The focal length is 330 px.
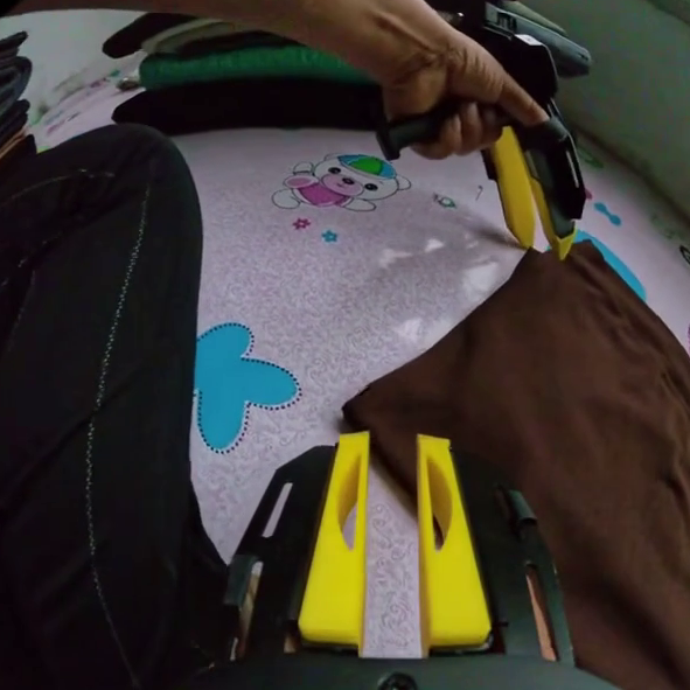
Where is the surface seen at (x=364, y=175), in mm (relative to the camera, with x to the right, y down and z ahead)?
(17, -195, 359)

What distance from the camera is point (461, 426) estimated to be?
0.186 m

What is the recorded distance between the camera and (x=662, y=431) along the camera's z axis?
0.192m

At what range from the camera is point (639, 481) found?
0.168 meters

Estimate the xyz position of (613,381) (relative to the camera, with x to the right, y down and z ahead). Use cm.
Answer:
(22.3, 1.7, 21.4)

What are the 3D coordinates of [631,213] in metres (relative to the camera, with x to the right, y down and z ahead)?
(0.475, -0.273, 0.423)

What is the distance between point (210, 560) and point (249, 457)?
0.065 metres

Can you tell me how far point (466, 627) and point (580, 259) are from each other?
371 millimetres

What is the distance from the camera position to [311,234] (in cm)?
29.7

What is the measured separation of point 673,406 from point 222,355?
40.1cm

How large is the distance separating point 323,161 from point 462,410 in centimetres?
33.6

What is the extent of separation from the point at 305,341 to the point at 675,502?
33.4 centimetres

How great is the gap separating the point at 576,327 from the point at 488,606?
0.882 feet

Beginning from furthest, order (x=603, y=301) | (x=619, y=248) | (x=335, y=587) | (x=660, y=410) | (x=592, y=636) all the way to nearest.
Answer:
(x=619, y=248) > (x=603, y=301) > (x=660, y=410) > (x=592, y=636) > (x=335, y=587)

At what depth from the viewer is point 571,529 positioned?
0.149 m

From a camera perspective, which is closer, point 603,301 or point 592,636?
point 592,636

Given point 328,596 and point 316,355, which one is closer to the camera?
point 328,596

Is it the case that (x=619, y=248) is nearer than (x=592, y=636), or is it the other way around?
(x=592, y=636)

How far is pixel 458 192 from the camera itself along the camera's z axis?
1.164 ft

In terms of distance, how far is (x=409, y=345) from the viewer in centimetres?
23.4

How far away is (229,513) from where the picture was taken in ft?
0.545

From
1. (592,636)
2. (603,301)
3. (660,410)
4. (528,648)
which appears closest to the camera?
(528,648)

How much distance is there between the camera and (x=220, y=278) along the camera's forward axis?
0.869 ft
